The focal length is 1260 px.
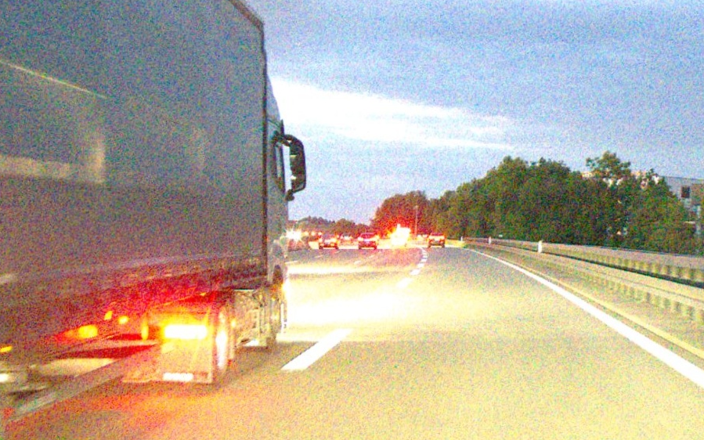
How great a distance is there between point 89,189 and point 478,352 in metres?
8.20

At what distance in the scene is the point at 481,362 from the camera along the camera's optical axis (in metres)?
14.7

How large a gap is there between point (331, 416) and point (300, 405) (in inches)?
30.4

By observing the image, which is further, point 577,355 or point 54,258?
point 577,355

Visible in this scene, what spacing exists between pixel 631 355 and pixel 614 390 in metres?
3.55

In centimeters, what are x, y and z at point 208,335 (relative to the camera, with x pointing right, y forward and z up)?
(-137, 1250, -107)

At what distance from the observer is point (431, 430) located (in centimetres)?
977

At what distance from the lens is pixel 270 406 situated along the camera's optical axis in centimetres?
1120

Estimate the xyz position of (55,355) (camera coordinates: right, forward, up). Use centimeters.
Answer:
(-215, 964, -95)

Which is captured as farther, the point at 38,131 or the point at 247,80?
the point at 247,80

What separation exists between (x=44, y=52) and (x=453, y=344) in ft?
33.6

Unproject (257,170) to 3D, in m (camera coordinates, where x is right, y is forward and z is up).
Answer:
(-1.11, 15.35, 0.57)

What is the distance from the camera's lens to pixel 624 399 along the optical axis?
36.6 feet

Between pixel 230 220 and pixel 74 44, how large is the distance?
510 centimetres

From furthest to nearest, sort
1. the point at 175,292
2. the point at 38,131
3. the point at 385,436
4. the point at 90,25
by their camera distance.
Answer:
the point at 175,292, the point at 385,436, the point at 90,25, the point at 38,131

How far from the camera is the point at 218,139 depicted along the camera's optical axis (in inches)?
504

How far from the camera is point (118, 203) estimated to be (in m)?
9.35

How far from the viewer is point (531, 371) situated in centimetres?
1368

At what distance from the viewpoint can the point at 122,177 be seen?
30.9 feet

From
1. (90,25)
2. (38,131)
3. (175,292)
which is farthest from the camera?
(175,292)

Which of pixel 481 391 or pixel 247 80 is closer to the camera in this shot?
pixel 481 391

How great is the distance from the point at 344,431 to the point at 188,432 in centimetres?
118

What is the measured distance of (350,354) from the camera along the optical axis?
16.0 meters
